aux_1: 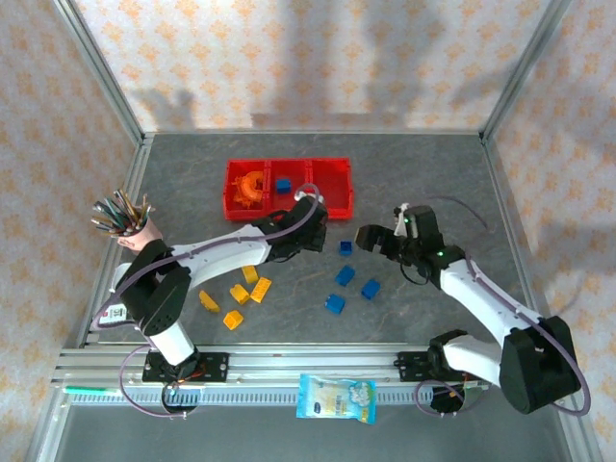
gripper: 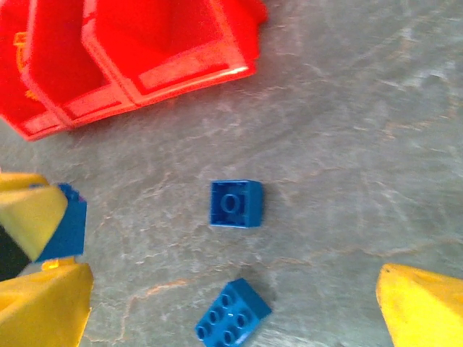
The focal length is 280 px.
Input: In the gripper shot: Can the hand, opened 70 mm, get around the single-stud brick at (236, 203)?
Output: yes
